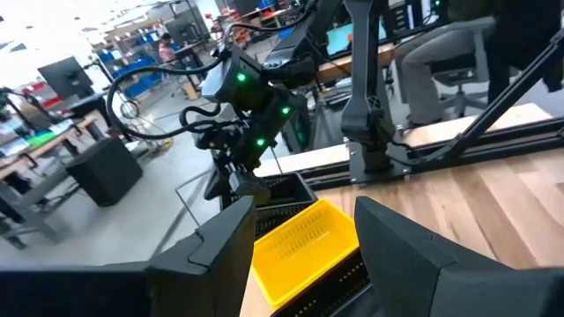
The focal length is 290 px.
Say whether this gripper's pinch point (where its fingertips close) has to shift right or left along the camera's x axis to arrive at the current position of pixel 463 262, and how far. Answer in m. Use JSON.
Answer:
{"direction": "right", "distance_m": 0.028}

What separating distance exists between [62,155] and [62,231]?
1.030m

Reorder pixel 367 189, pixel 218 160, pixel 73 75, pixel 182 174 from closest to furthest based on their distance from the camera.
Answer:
pixel 218 160
pixel 367 189
pixel 182 174
pixel 73 75

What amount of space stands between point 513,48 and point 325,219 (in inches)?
65.98

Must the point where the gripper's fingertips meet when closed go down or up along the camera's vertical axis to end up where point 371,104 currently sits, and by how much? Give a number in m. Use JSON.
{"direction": "up", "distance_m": 0.124}

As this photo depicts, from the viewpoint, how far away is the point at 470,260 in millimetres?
61

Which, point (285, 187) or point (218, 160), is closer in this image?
point (218, 160)

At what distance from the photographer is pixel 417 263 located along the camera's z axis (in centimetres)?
6.6

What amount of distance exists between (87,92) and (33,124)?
0.780 m

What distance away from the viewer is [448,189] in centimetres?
52.3

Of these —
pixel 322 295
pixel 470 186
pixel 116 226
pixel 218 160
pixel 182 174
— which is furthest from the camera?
pixel 182 174

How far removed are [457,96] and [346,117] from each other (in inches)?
69.94

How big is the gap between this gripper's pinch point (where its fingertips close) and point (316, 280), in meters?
0.265

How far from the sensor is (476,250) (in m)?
0.413

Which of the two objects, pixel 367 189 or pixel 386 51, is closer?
pixel 367 189

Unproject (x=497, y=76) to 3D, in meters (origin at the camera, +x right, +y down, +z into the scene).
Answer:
(1.191, -0.471, 1.572)

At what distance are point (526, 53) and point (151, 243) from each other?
2718 mm

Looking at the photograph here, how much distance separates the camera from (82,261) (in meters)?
2.366

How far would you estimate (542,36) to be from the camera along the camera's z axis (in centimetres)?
140.2

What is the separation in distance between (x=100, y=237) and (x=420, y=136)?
113.76 inches

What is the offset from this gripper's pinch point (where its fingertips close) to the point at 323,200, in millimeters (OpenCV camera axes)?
(53, 43, 339)

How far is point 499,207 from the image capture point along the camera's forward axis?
45.6cm

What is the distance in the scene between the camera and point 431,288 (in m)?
0.062

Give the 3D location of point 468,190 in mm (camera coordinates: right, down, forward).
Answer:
(330, 54, 506)

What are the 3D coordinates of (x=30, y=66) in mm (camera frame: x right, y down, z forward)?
(-3285, -1222, 3658)

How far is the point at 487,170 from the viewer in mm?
527

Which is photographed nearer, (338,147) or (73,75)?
(338,147)
